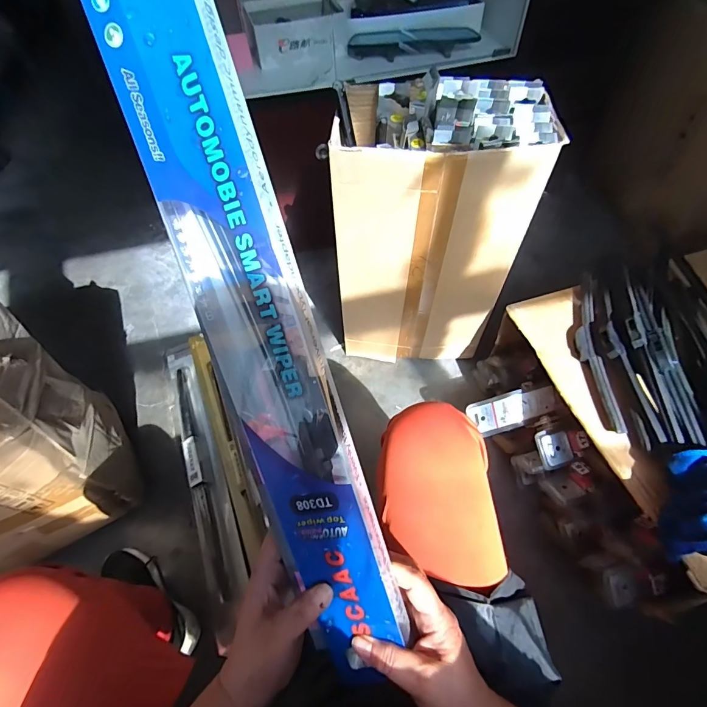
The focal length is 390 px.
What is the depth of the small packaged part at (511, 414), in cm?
78.5
